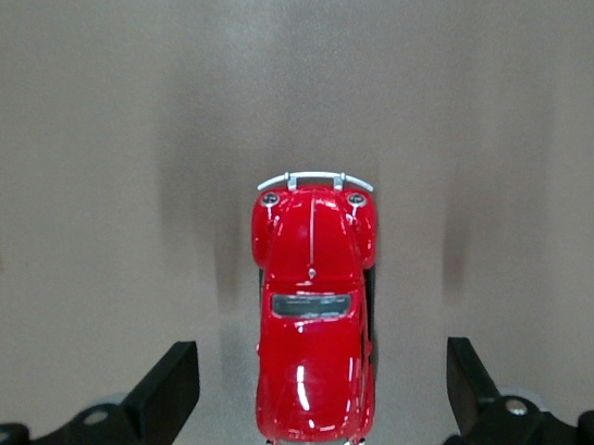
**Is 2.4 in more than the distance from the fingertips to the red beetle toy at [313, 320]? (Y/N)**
Y

